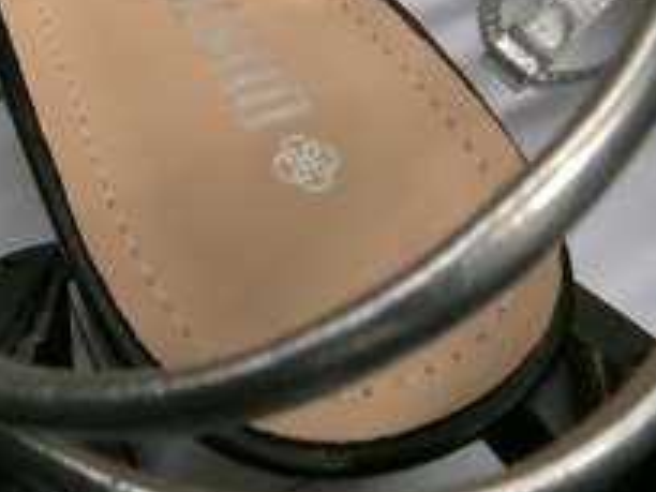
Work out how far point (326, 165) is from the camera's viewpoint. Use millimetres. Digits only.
75
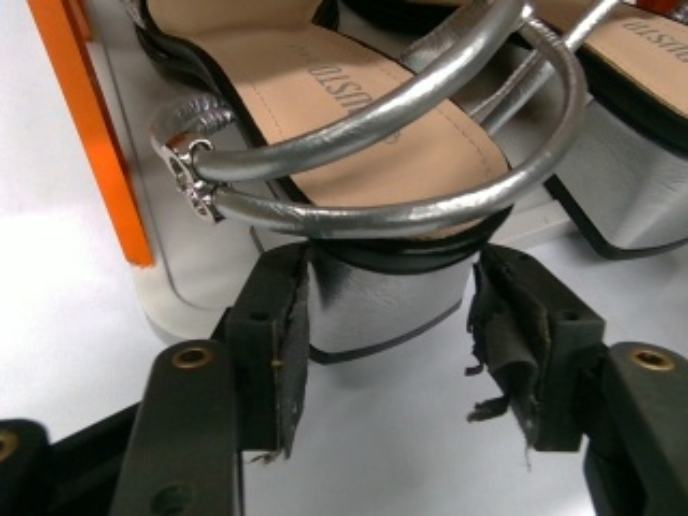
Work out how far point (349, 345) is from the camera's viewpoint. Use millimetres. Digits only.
106
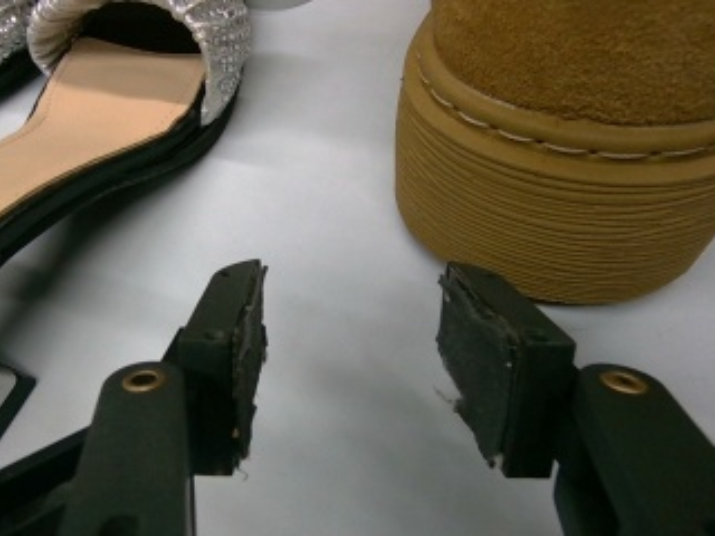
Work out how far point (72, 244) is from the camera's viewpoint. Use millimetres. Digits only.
157
